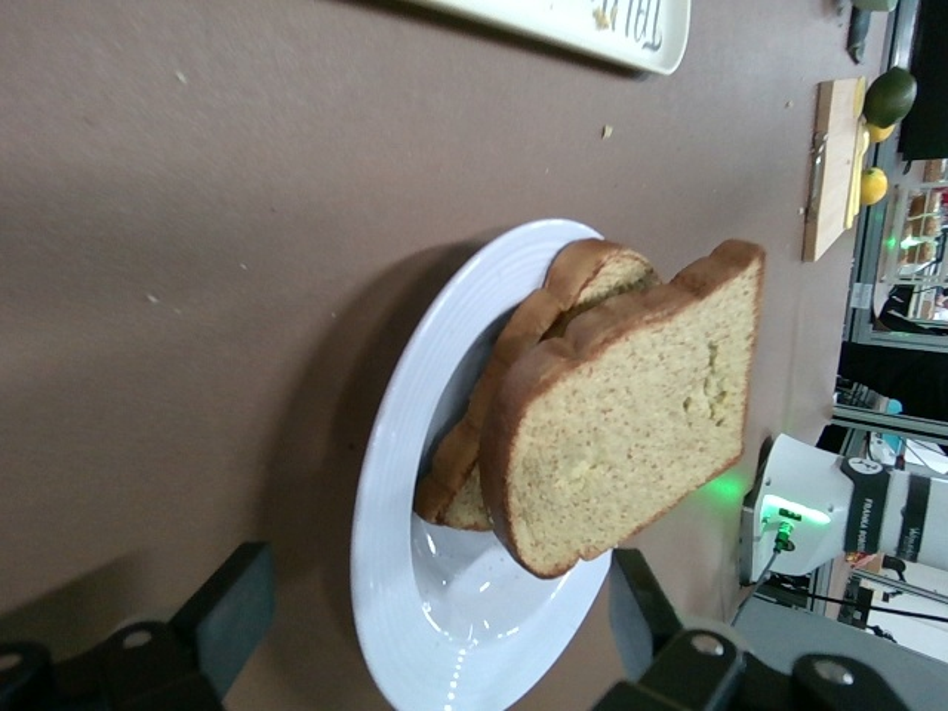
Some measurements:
Would a person facing the camera need to reach to their left to get the slice at pixel (619, 414)?
Answer: yes
Starting from the middle of the photo, should the arm slide right or left to touch the slice at pixel (619, 414)?
Answer: right
